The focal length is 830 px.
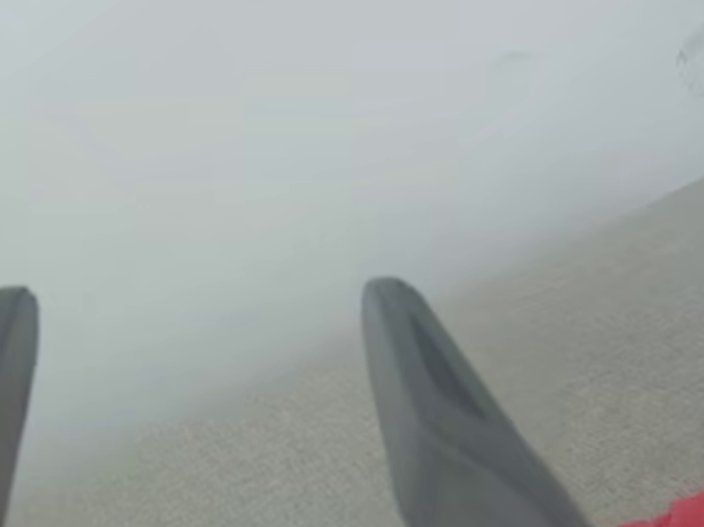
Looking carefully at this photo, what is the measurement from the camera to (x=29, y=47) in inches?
18.36

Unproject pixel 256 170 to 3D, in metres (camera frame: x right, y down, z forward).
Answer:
(-0.069, -0.066, 0.577)

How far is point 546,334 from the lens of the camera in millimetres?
450

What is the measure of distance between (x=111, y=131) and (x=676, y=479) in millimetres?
368

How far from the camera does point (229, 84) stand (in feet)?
1.782

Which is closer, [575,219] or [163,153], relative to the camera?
[163,153]

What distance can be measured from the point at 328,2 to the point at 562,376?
0.301m

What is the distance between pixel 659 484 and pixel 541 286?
0.174 m

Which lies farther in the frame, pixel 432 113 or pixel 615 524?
pixel 432 113

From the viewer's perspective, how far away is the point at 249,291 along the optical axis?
0.607 m

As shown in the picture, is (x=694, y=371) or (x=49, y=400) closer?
(x=694, y=371)

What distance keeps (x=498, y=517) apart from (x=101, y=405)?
0.543 m

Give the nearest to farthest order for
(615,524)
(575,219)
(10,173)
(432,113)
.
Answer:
1. (615,524)
2. (10,173)
3. (432,113)
4. (575,219)

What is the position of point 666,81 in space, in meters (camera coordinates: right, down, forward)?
(0.275, -0.162, 0.768)

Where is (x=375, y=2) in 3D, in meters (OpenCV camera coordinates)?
(0.015, -0.184, 0.583)

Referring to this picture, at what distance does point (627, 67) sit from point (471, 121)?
167 millimetres

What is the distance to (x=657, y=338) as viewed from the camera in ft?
1.419

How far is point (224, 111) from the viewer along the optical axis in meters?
0.549

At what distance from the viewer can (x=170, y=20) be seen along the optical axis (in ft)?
1.666

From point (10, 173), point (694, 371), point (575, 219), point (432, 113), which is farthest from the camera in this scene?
point (575, 219)

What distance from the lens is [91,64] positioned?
19.26 inches

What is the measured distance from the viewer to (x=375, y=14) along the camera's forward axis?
58.6 centimetres
